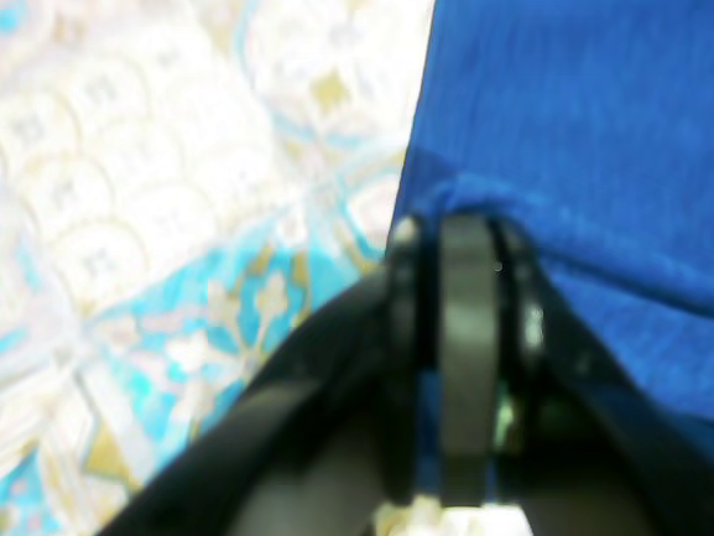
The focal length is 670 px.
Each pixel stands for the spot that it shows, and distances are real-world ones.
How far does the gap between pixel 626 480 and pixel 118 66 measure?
0.857 ft

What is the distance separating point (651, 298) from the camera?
0.242 m

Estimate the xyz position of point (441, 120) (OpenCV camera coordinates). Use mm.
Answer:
(34, -58, 266)

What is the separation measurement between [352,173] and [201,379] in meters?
0.093

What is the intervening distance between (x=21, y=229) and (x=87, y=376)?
0.060 metres

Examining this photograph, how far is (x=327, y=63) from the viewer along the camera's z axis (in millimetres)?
275

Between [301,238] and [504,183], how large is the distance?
80mm

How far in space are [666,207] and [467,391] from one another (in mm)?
198

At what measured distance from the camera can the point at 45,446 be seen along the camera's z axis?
0.786 feet

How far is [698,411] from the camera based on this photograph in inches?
8.83

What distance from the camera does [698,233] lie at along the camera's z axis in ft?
0.824

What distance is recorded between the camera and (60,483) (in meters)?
0.236

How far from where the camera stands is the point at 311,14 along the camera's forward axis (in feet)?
0.921

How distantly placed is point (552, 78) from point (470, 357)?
20.7 centimetres

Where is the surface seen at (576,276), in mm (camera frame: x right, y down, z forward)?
(83, 3, 245)

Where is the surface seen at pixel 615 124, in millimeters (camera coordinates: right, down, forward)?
(105, -58, 264)

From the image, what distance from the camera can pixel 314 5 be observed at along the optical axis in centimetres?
28.2

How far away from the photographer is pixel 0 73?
279 millimetres
